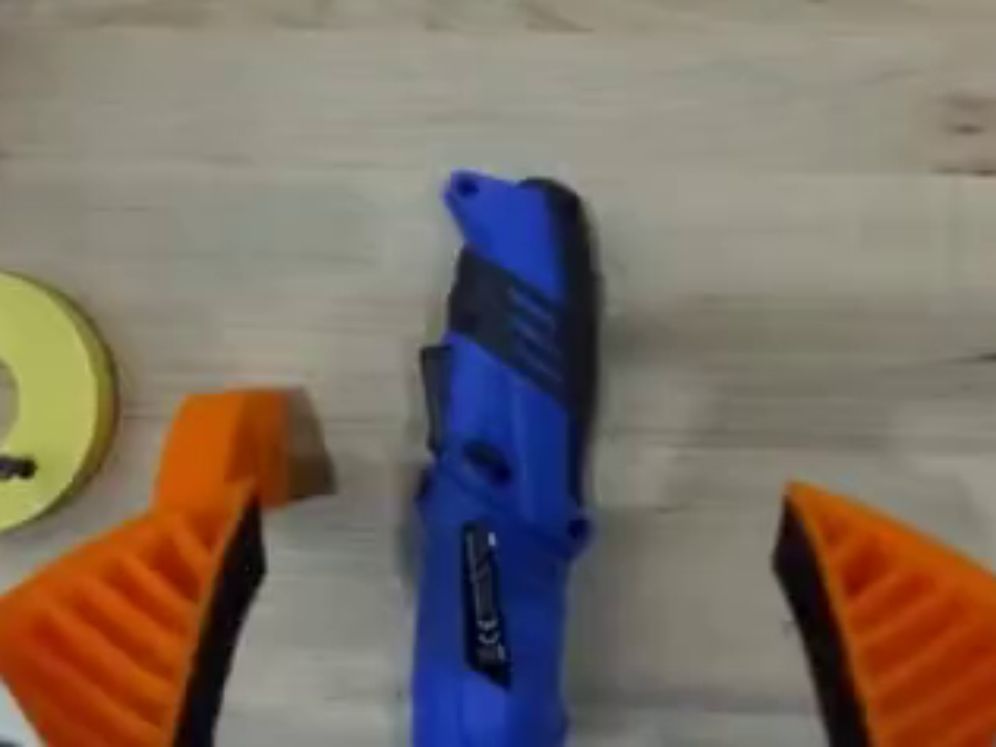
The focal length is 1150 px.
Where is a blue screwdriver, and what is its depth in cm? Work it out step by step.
Pixel: (505, 534)
Edge pixels: (419, 523), (588, 533)
Apparent span = √((588 − 419)² + (533 − 523)²) = 169 px
Physical span ≈ 5.3 cm
Distance = focal length × physical span ÷ apparent span = 1150 × 5.3 ÷ 169 = 36.1 cm
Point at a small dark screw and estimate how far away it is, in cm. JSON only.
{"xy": [11, 474], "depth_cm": 36.9}
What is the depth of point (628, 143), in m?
0.381
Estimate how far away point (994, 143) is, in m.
0.375
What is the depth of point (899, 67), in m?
0.376
